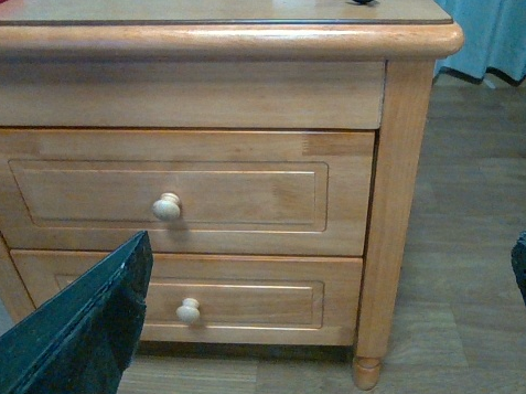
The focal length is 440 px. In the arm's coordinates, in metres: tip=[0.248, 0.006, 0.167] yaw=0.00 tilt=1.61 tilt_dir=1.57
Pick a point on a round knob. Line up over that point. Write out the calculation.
Round knob: at (168, 205)
Spot straight below the gripper: below the image
Error right in the image ≈ -0.125 m
Error up in the image ≈ 0.254 m
Image right, in the arm's axes = (cos(yaw), sin(yaw)) = (cos(0.00), sin(0.00)) = (1.000, 0.000)
Image up, in the arm's axes = (-sin(yaw), cos(yaw)) = (0.000, 1.000)
Move = error right × image right + error up × image up = -0.125 × (1.000, 0.000) + 0.254 × (0.000, 1.000) = (-0.125, 0.254) m
Goal = tip + move = (0.248, 0.006) + (-0.125, 0.254) = (0.123, 0.260) m
Length of the move = √((-0.125)² + 0.254²) = 0.283 m
Lined up already (within 0.02 m)? 0.283 ≥ 0.02, so no
